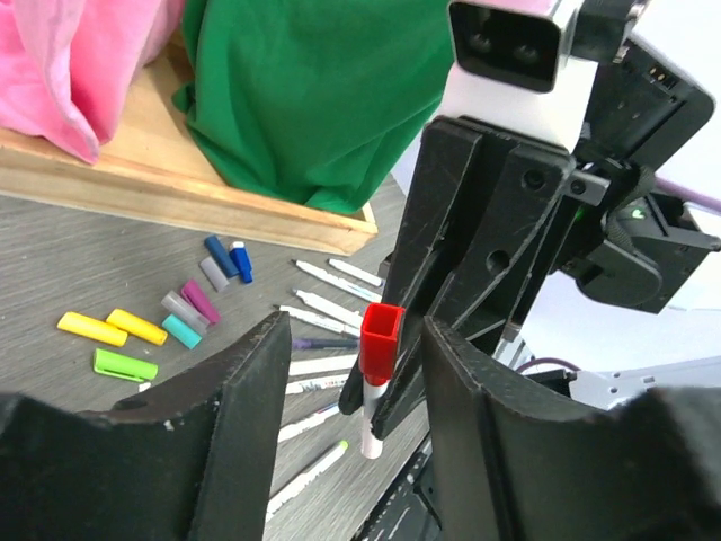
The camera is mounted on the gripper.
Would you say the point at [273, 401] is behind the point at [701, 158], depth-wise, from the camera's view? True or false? false
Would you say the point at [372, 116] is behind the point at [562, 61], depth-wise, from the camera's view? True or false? true
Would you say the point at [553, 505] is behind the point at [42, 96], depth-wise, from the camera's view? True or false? false
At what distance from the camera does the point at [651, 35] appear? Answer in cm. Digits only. 52.9
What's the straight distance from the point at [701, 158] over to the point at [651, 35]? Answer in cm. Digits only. 16.6
